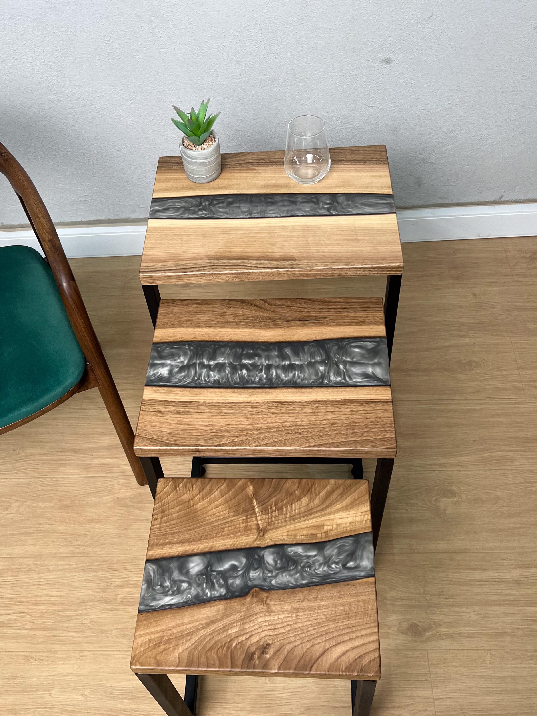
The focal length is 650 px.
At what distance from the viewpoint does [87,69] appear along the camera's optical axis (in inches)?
61.7

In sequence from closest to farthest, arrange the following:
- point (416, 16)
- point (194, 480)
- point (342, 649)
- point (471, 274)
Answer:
point (342, 649), point (194, 480), point (416, 16), point (471, 274)

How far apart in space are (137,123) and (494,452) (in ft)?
4.02

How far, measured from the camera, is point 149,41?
151 centimetres

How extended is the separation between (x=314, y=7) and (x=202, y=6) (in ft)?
0.82

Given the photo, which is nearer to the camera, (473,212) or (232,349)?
(232,349)

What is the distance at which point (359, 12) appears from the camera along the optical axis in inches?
57.2

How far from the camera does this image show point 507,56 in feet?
5.12

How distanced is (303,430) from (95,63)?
106 centimetres

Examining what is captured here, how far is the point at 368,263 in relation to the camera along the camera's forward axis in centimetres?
126

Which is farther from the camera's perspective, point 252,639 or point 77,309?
point 77,309

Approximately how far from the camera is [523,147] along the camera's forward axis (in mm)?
1765

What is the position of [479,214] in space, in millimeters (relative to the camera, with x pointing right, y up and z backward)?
(622, 422, -1910)

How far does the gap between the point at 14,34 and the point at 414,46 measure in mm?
936

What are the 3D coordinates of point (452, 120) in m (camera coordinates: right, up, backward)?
(0.48, 0.62, -1.69)

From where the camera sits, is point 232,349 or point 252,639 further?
point 232,349

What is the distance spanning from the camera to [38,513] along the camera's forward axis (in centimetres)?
154

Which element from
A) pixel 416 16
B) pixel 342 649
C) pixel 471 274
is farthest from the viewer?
pixel 471 274

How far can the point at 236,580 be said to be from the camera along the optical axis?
103cm

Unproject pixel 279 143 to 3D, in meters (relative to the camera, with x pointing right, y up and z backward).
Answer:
(0.03, 0.57, -1.72)

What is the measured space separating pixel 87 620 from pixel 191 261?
795 mm

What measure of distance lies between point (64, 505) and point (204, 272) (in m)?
0.69

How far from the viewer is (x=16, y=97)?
1.62m
